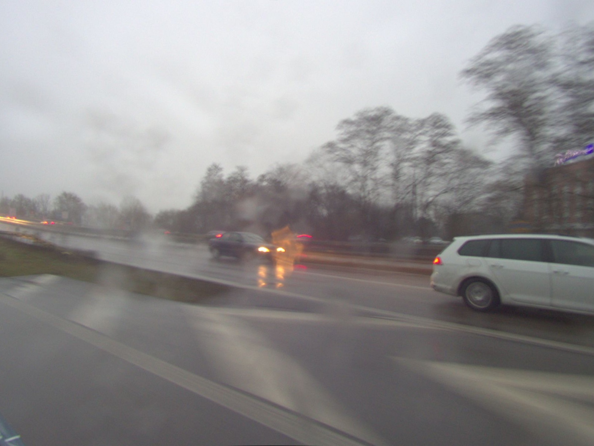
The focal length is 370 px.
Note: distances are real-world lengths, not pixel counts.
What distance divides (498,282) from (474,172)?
42.2 meters

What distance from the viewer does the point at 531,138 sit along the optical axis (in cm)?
2812

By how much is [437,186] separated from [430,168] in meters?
4.86

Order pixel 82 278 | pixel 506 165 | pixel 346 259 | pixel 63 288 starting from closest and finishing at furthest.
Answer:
pixel 63 288
pixel 82 278
pixel 346 259
pixel 506 165

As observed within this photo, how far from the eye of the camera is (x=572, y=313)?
20.0 feet

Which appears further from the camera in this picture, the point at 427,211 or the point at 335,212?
the point at 335,212

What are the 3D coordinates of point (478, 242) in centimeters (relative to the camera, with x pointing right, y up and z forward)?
(340, -35, 719)

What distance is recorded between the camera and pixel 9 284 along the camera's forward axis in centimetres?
1079

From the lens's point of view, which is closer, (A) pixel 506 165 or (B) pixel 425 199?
(A) pixel 506 165

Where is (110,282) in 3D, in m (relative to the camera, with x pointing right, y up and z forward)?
(-5.63, -1.75, 10.85)

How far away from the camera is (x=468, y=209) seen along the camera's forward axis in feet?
146

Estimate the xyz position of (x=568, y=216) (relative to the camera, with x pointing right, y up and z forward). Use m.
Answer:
(19.14, 0.44, 27.37)

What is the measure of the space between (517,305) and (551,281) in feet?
2.07

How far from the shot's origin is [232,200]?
69.3 meters

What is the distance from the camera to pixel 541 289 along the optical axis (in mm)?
6254

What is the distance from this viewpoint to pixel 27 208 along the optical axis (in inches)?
2549

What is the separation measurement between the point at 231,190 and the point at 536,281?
211 feet

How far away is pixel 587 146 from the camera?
30.1 meters

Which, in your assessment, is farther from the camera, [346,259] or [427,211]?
[427,211]

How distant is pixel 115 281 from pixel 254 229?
40626mm

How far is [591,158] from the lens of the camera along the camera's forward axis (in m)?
29.7

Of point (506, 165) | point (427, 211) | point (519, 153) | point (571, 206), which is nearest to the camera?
point (571, 206)

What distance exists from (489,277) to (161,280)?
27.8ft
